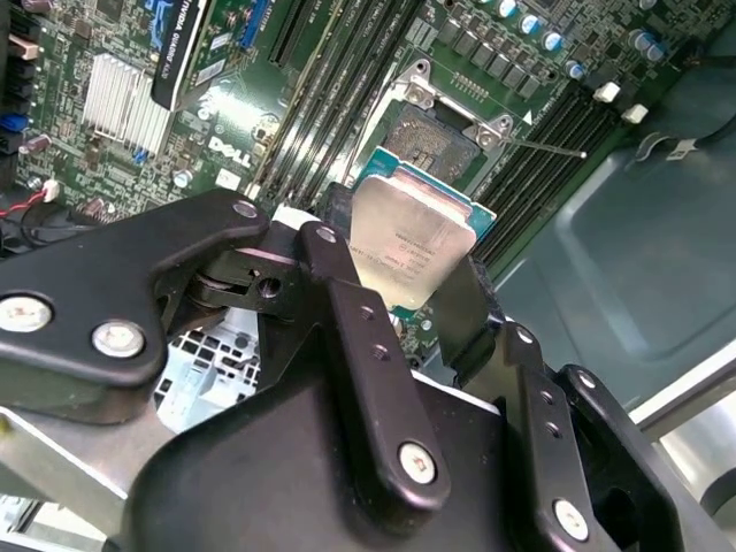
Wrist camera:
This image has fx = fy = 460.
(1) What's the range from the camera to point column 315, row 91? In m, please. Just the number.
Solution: 0.248
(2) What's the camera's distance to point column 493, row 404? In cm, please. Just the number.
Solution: 10.0
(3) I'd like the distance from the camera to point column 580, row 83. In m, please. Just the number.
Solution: 0.239
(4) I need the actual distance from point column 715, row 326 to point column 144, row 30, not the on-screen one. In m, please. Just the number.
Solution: 0.293
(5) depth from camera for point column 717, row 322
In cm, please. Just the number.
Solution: 16.3
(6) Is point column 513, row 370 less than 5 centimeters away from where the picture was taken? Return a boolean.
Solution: false
